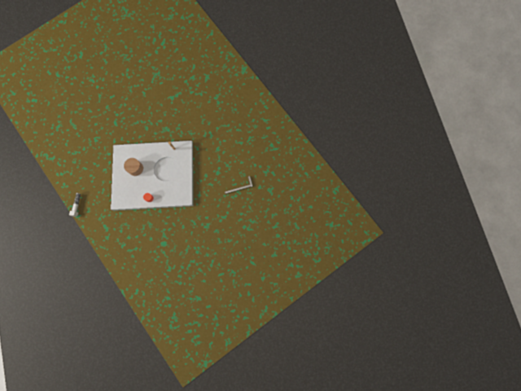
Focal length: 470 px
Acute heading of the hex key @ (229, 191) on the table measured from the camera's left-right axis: 15 degrees
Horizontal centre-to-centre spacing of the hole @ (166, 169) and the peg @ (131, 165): 2.1 inches
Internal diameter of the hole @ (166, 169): 1.7 inches
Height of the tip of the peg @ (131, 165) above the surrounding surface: 0.8 inches
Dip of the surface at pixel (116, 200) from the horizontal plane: 0 degrees
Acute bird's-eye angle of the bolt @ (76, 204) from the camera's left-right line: 81 degrees
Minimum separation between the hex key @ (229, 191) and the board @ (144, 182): 2.1 inches
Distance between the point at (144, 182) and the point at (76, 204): 4.7 inches
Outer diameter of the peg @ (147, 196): 0.6 inches
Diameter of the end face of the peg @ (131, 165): 1.1 inches
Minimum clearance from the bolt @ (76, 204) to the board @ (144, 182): 2.1 inches
